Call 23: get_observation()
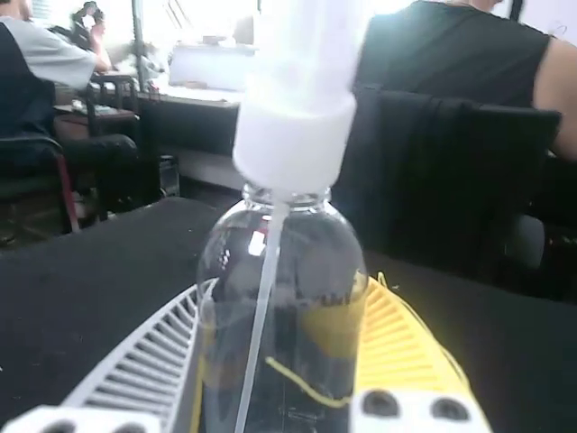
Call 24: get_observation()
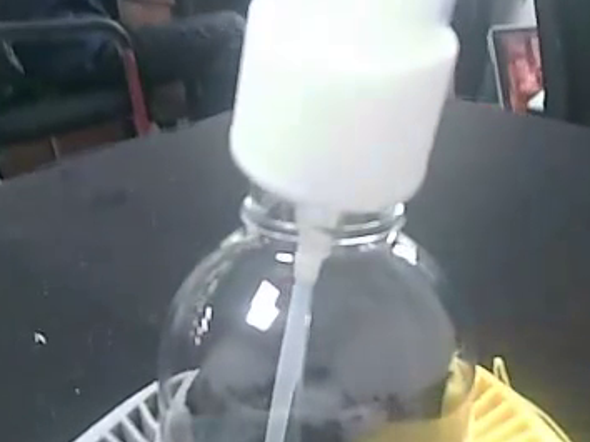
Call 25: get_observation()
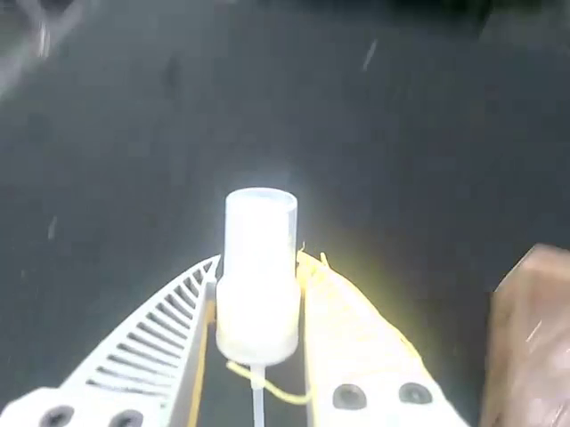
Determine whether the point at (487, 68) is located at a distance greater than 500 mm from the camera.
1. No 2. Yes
1
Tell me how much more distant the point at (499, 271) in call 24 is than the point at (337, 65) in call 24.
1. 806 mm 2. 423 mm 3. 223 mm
3
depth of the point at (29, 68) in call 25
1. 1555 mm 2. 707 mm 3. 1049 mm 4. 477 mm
4
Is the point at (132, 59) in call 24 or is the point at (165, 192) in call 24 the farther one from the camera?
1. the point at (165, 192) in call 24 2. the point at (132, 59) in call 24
2
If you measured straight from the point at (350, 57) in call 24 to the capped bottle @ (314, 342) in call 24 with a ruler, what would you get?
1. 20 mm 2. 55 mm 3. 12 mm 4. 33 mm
4
